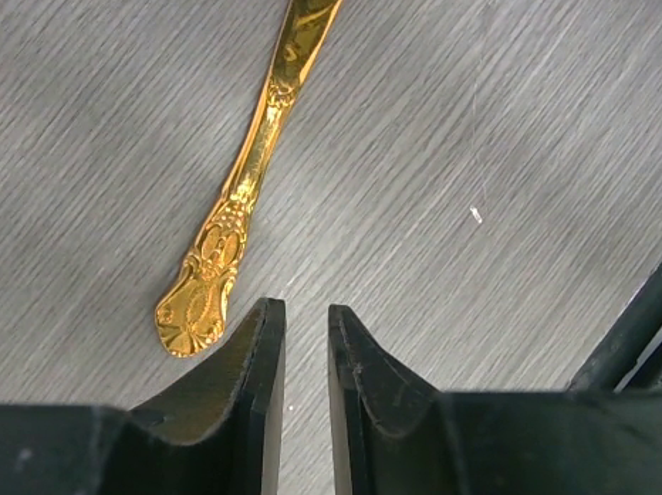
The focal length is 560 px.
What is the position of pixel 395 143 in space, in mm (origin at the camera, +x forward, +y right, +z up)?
(222, 25, 41)

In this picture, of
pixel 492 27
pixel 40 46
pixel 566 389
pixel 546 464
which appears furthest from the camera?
pixel 566 389

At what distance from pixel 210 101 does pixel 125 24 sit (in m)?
0.037

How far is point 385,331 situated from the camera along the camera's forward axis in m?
0.234

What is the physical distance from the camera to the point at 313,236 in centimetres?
21.8

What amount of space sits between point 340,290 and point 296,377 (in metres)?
0.040

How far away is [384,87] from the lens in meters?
0.217

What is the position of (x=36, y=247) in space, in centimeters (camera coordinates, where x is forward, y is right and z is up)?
(18.7, -10.1, 0.0)

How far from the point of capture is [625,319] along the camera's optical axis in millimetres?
281

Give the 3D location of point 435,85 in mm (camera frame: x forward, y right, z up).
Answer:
(223, 42, 65)

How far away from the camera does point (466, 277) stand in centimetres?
24.2

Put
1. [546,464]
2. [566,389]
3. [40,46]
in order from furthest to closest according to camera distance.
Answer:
[566,389] → [40,46] → [546,464]

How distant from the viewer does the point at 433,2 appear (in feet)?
0.711

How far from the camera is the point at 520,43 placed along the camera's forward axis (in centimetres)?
23.1

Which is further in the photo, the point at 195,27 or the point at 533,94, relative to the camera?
the point at 533,94

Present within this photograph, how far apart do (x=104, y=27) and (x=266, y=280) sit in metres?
0.105

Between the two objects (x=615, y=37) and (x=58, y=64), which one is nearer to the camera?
(x=58, y=64)

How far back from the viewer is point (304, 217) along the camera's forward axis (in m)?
0.215

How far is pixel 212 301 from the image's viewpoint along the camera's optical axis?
20.8 cm

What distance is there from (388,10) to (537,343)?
16.1 centimetres

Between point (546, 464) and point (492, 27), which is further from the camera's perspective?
point (492, 27)

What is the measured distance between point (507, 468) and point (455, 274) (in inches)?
8.37

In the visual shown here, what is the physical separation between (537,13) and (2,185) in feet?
0.707
